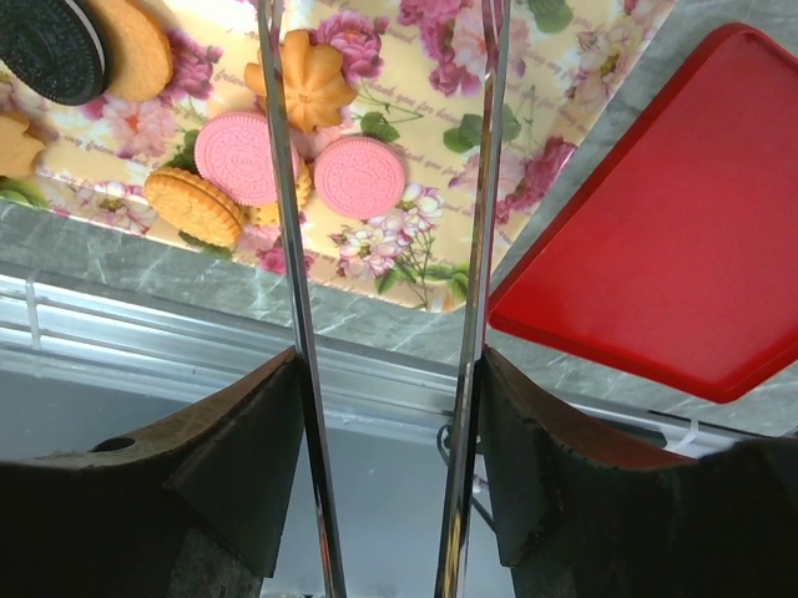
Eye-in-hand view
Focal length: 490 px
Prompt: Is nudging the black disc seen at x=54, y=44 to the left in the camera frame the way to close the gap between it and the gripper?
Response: no

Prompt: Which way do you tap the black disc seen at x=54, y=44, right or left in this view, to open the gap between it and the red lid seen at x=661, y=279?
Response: left

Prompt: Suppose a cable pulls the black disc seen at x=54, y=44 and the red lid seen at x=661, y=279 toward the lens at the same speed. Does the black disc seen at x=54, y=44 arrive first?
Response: yes

